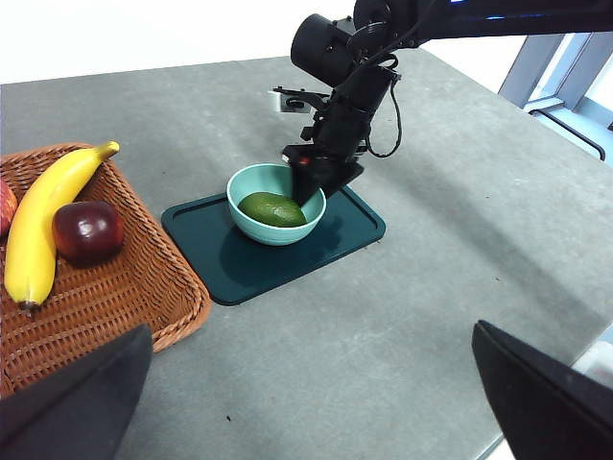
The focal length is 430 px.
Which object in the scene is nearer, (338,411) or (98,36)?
(338,411)

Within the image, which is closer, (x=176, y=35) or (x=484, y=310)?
(x=484, y=310)

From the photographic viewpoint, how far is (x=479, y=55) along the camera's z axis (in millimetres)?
1407

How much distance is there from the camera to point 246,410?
0.39 metres

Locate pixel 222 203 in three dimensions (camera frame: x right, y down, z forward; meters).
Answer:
(-0.112, -0.036, 0.578)

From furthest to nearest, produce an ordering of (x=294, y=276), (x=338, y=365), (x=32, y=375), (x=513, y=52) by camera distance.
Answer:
(x=513, y=52), (x=294, y=276), (x=338, y=365), (x=32, y=375)

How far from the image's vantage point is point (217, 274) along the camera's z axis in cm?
49.2

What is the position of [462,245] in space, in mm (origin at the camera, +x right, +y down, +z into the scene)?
(222, 22, 616)

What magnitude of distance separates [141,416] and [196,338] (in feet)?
0.28

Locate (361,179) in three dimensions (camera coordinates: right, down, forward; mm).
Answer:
(86, -80, 683)

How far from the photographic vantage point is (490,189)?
2.406 feet

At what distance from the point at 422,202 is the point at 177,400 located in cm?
45.2

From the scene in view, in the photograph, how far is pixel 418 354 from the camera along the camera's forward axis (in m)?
0.47

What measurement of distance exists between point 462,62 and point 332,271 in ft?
3.71

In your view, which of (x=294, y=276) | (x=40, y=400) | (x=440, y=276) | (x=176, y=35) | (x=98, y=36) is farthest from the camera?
(x=176, y=35)

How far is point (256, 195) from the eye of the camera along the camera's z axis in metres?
0.53

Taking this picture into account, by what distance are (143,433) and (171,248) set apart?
0.16m

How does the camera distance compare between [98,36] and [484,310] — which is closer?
[484,310]

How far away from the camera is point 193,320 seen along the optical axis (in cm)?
37.8

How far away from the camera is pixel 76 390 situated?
0.296ft

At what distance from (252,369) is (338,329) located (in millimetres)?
103

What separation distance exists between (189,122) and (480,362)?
2.181ft

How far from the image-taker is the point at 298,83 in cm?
87.5
